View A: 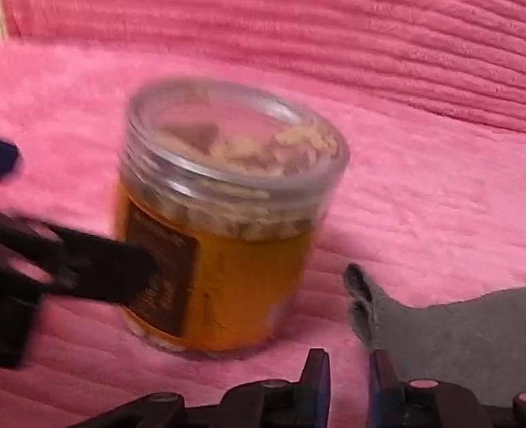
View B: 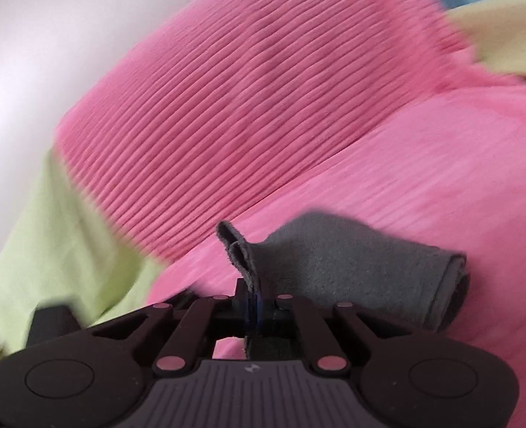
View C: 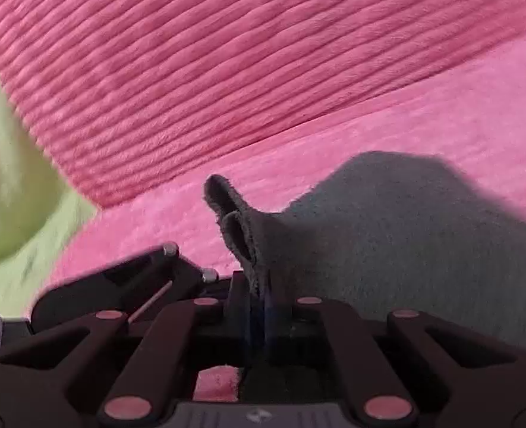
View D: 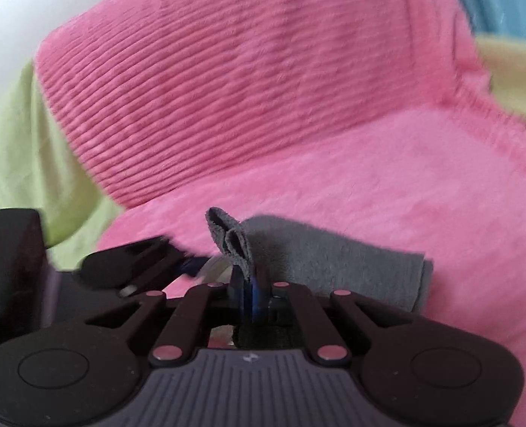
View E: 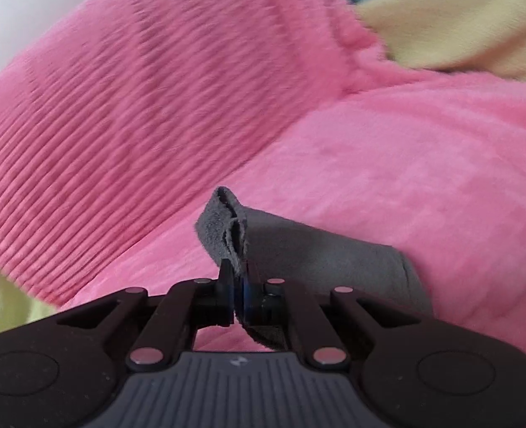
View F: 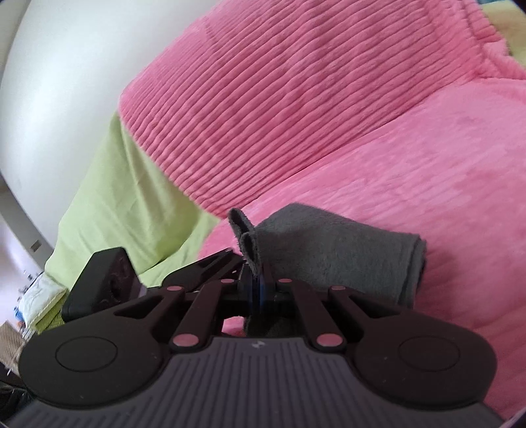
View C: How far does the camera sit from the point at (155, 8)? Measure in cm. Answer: 46
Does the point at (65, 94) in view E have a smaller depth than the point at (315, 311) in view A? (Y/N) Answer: N
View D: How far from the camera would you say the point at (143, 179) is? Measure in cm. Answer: 53
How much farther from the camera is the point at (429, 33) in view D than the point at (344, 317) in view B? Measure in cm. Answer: 29
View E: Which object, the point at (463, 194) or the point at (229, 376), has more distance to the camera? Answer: point at (463, 194)
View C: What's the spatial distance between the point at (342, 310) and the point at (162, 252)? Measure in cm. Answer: 16
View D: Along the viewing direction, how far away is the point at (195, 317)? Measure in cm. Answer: 7
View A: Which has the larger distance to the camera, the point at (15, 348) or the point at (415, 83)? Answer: point at (415, 83)
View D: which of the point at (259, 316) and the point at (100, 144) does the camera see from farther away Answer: point at (100, 144)
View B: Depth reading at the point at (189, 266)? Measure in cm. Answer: 54
